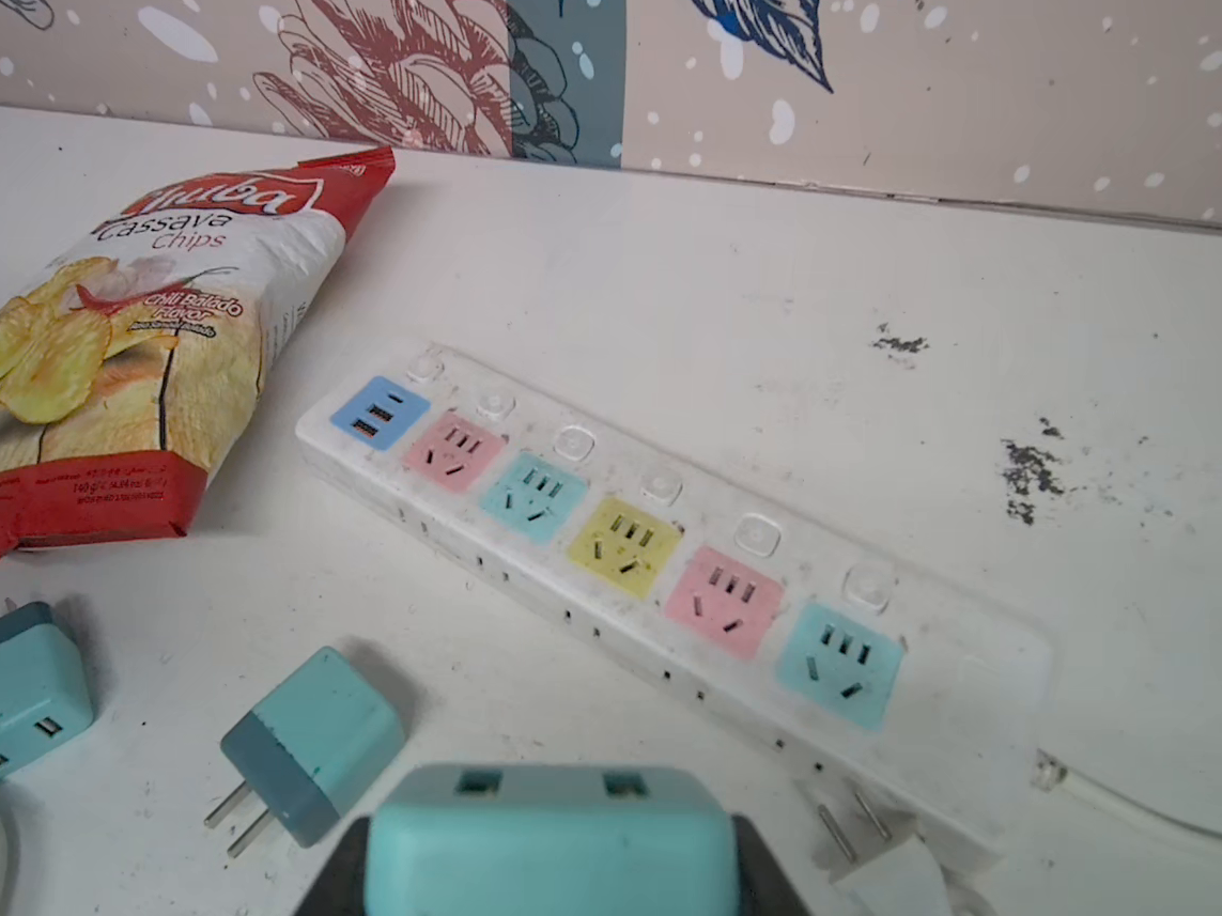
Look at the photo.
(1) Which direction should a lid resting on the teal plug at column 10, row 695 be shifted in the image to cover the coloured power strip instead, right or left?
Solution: right
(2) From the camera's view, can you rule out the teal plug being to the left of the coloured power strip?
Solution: no
